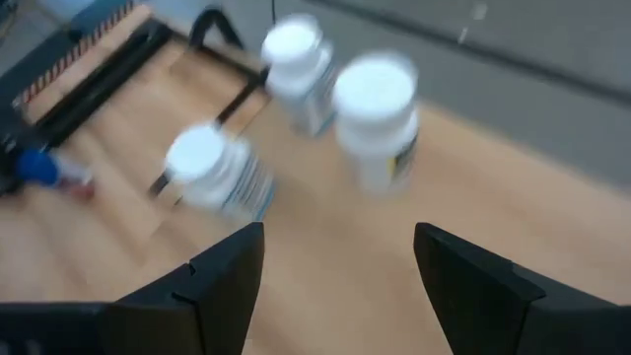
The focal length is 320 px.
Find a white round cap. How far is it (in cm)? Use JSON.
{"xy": [195, 151], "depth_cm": 19.5}
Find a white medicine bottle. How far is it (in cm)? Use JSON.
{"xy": [220, 174], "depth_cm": 19.1}
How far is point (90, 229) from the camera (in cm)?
48.7
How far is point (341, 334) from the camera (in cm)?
20.8
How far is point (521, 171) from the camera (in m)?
0.225
